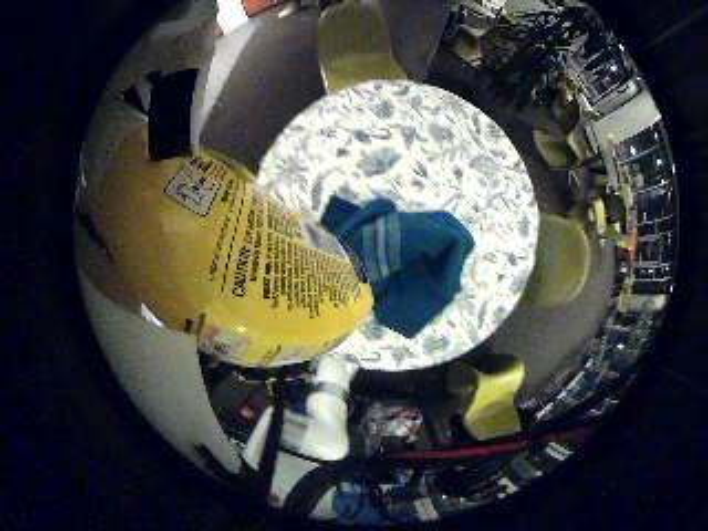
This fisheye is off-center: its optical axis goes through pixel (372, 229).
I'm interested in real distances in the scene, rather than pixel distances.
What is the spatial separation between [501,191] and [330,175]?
1.716ft

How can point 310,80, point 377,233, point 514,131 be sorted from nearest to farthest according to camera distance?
point 377,233
point 310,80
point 514,131

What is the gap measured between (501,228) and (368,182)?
0.425m

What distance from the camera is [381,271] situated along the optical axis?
1.101 ft

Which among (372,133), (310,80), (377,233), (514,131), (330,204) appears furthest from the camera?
(514,131)

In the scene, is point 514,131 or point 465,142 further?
point 514,131

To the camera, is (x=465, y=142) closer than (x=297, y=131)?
No

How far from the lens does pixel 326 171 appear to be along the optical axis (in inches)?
16.48

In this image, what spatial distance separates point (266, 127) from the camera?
3.403ft

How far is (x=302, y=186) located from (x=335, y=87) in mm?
765

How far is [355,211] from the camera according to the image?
408mm

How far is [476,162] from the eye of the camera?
1.526 ft

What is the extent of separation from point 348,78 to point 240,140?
984 millimetres

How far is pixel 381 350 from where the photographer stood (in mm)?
385

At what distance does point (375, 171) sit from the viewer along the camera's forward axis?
431 millimetres

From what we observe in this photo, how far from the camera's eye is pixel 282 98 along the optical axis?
107.6cm

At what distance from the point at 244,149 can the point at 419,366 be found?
164.3cm

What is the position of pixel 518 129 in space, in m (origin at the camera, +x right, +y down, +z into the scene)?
(1.486, -0.968, 1.260)

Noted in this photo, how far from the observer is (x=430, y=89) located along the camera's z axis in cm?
48.8

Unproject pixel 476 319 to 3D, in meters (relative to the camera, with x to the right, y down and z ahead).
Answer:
(0.297, 0.295, 0.408)

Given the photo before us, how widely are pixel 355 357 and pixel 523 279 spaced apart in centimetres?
58.3

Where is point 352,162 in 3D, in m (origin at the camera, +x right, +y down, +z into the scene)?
(-0.066, -0.156, 0.427)

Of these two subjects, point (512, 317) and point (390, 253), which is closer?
point (390, 253)
